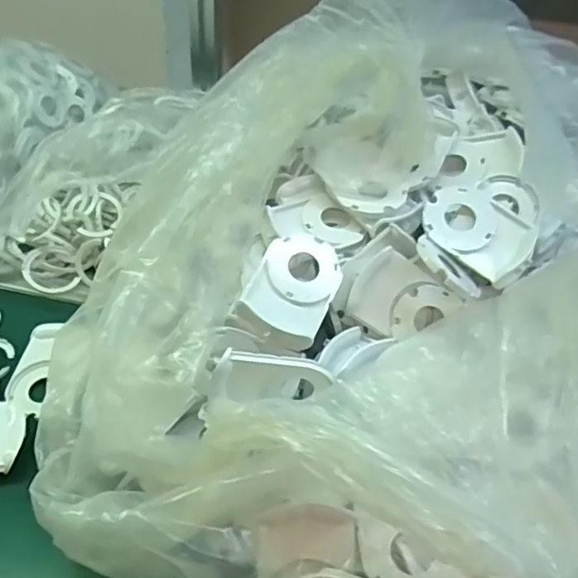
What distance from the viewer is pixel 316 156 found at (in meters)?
0.450

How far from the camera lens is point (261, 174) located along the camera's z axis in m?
0.407

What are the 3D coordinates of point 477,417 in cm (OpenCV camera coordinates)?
(10.2, 7.0, 29.9)

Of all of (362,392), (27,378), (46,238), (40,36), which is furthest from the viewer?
(40,36)

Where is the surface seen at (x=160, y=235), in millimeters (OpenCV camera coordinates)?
(-81, -33, 344)

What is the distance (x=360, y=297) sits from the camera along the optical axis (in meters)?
0.399

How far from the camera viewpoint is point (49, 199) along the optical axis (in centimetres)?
52.1

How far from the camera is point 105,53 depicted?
82.17 inches

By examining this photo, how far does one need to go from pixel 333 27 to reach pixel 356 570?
15.80 inches

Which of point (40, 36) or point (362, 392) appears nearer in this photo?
point (362, 392)

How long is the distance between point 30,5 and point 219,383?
1.953 m

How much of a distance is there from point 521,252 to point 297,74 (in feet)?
0.679

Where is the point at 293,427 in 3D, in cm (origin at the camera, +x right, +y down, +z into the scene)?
(0.2, 7.3, 28.8)

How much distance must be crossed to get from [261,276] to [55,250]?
0.838ft

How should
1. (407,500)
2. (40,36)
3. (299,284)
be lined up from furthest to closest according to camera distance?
(40,36) → (299,284) → (407,500)

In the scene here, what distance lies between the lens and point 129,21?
6.842 ft

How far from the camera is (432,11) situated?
19.41 inches

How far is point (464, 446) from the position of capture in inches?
11.50

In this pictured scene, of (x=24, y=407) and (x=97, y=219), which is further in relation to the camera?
(x=97, y=219)

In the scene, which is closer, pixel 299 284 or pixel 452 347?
pixel 452 347

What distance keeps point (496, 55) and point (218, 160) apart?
0.338 metres

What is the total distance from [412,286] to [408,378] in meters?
0.099

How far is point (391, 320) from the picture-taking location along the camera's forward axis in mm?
403
